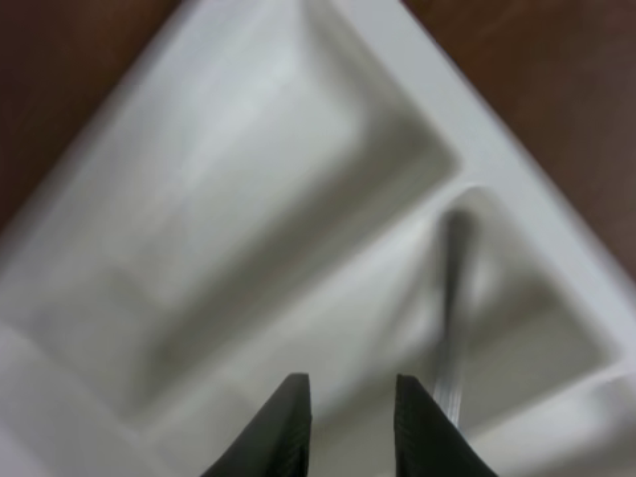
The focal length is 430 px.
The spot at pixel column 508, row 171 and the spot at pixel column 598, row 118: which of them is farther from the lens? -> the spot at pixel column 598, row 118
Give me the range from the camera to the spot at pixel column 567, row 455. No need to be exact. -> roughly 23 cm
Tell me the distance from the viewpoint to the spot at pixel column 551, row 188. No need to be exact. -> roughly 20 cm
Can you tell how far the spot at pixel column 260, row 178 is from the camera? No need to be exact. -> roughly 23 cm
